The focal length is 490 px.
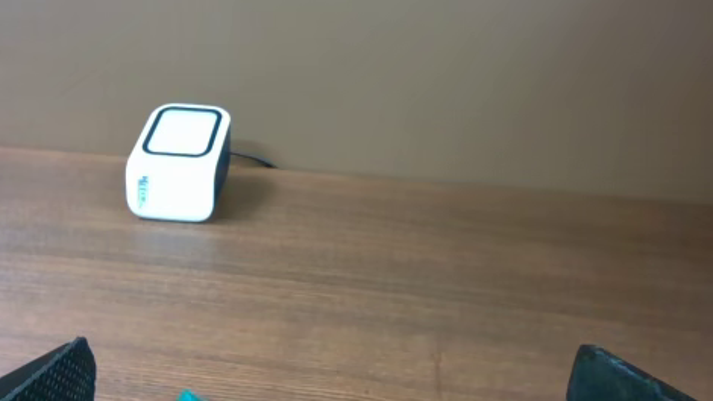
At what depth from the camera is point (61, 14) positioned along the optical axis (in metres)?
0.56

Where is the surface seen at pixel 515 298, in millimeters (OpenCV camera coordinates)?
(137, 84, 435)

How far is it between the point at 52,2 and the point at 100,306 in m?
0.39

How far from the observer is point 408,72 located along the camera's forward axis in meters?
0.58

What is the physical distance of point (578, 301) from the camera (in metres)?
0.44

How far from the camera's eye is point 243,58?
57.8 centimetres

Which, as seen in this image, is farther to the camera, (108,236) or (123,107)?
(123,107)

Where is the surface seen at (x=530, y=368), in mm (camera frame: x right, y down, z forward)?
(124, 120, 362)

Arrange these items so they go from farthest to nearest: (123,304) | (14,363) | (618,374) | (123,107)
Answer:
(123,107) → (123,304) → (14,363) → (618,374)

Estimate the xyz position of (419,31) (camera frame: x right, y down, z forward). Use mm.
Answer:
(72, -194, 562)

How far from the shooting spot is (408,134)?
0.62m

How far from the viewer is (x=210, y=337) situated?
357mm

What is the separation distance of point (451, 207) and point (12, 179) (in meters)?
0.51

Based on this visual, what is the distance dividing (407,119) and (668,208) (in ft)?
1.14

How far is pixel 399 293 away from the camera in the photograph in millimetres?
426

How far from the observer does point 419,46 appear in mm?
570

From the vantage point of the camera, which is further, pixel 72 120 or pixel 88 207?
pixel 72 120

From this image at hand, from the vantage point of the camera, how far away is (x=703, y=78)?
22.93 inches

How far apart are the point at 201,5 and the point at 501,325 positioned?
46.2 cm

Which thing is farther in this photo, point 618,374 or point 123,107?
point 123,107

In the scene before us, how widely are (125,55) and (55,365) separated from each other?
58.5 centimetres

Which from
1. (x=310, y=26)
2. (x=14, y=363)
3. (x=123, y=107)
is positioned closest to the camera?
(x=14, y=363)

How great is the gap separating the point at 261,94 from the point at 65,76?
0.25 metres
